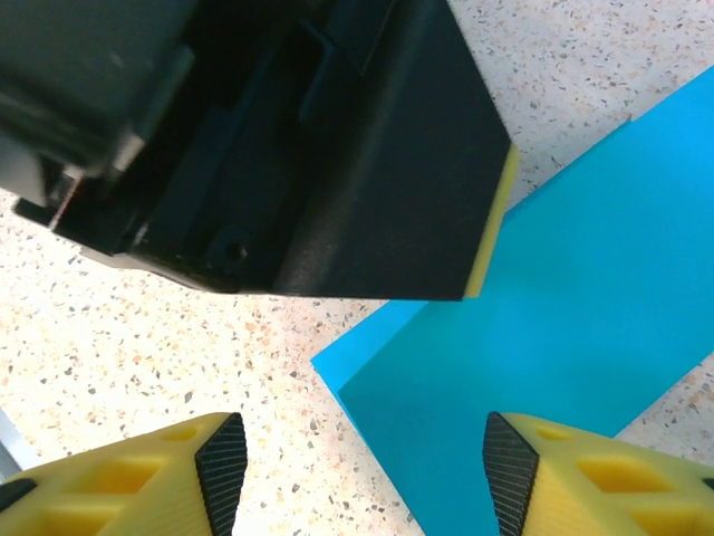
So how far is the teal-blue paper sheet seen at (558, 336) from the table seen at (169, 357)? 172 millimeters.
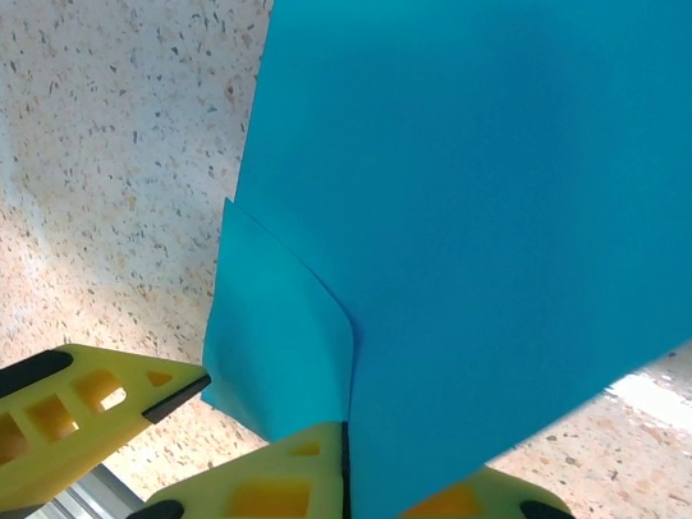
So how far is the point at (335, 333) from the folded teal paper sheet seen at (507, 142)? 70 millimeters.
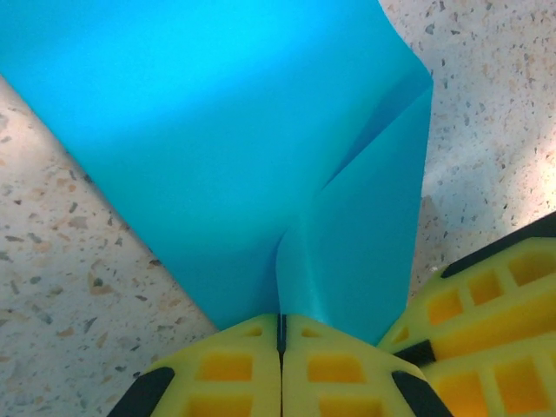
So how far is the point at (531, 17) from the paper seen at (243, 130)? 130 millimeters.
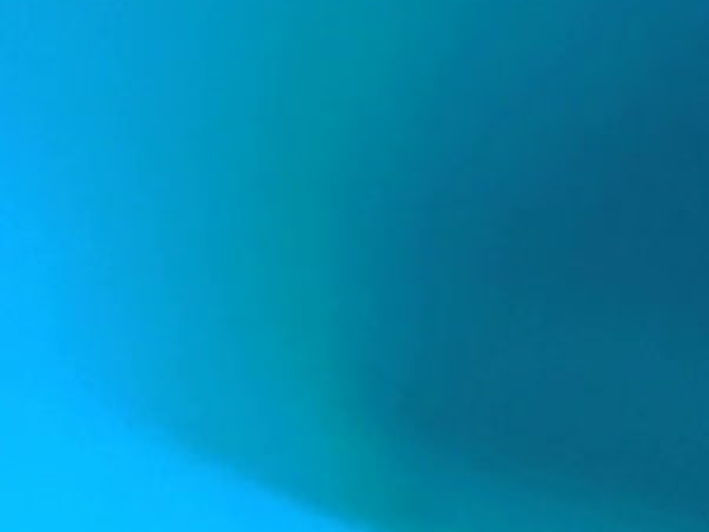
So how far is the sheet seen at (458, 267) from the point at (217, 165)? 33 millimeters.
